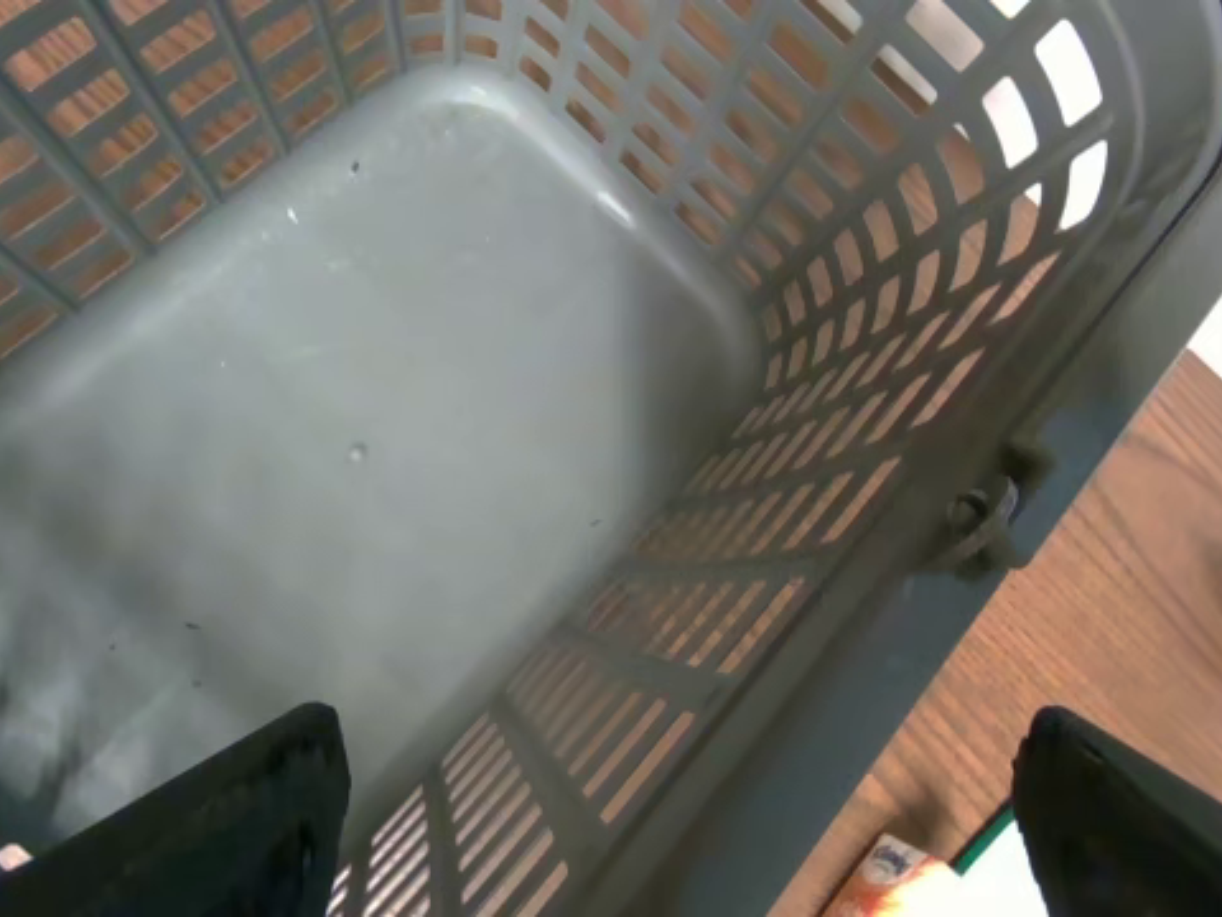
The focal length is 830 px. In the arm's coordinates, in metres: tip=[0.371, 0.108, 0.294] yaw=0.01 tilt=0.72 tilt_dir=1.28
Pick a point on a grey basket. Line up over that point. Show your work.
Grey basket: at (365, 383)
Where the gripper would land: (513, 679)
Offset right in the picture ~ -0.070 m
Offset up in the picture ~ 0.125 m
Picture right, in the arm's axes = (cos(yaw), sin(yaw)) = (cos(0.01), sin(0.01)) = (1.000, 0.010)
Picture up, in the arm's axes = (-sin(yaw), cos(yaw)) = (-0.010, 1.000)
Move = offset right * picture right + offset up * picture up = -0.070 * (1.000, 0.010) + 0.125 * (-0.010, 1.000) = (-0.071, 0.124) m
Goal = tip + move = (0.371, 0.108) + (-0.071, 0.124) = (0.300, 0.232) m
Distance to move = sqrt((-0.071)**2 + 0.124**2) = 0.143 m
Lined up already (within 0.02 m)? 0.143 >= 0.02, so no
